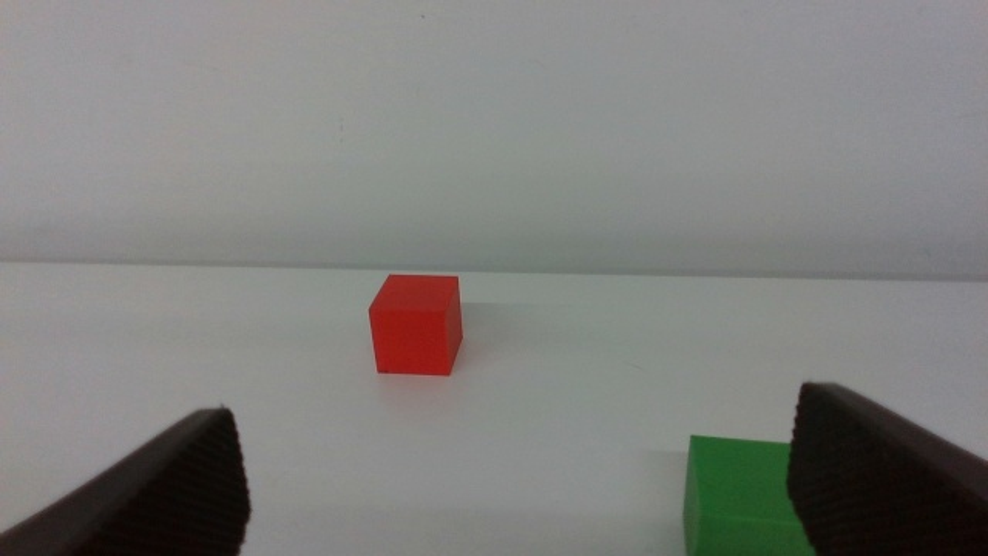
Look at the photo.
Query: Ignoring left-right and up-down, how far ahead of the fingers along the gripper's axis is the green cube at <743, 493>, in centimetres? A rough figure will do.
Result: roughly 14 cm
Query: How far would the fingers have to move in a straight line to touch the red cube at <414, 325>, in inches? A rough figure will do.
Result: roughly 13 in
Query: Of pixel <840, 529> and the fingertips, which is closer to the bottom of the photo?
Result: pixel <840, 529>
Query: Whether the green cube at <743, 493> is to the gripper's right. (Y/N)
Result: Y
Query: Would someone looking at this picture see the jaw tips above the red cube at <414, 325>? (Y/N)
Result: N
